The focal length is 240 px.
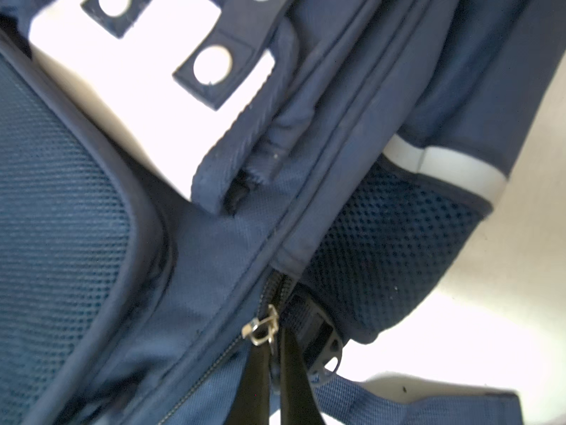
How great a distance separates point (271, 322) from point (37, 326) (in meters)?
0.070

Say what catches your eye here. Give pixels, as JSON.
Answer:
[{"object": "mesh pocket", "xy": [380, 258]}]

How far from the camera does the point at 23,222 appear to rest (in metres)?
0.072

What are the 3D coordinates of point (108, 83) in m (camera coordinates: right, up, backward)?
(-0.064, 0.044, -0.083)

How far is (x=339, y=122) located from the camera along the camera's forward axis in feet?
0.264

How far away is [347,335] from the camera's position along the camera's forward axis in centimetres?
11.3

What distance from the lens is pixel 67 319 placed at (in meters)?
0.065

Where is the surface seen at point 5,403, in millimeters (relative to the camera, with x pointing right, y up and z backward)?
(-76, -48, -62)

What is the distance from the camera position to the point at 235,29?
0.246 ft

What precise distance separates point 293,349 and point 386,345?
0.105 meters

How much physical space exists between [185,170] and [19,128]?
2.58 inches

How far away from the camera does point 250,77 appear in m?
0.074

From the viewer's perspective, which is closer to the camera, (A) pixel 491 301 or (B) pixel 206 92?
(B) pixel 206 92

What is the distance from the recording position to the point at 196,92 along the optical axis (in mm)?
76

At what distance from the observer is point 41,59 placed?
8.7 centimetres

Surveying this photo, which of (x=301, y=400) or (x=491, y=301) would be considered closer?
(x=301, y=400)

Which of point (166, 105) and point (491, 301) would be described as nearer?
point (166, 105)

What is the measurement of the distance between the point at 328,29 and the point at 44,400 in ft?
0.421
